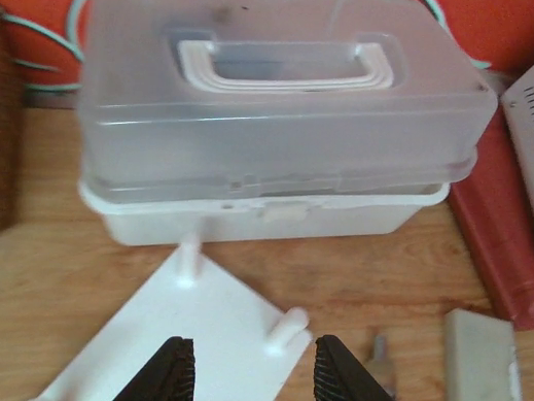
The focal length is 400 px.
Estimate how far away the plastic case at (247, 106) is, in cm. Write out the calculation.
Actual size ≈ 24.2 cm
Edge pixels: (78, 106), (495, 106)
Size in the image = 495 - 78 = 417 px
Distance = focal length · actual size / size in the image = 400 · 24.2 / 417 = 23.2 cm
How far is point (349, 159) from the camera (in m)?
0.25
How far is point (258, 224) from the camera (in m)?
0.30
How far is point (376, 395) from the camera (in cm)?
6.4
